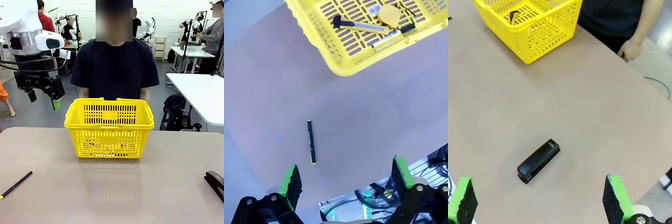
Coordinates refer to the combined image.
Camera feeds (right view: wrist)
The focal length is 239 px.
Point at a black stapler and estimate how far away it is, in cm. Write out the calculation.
Position in the image: (537, 159)
Edge pixels: (519, 178), (555, 142)
Size in the image = sqrt((555 - 519)**2 + (178 - 142)**2) = 51 px
True size ~ 11.8 cm
Depth = focal length * true size / size in the image = 239 * 11.8 / 51 = 55.3 cm
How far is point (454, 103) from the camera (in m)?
0.686
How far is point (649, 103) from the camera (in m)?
0.610
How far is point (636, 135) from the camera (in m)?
0.573
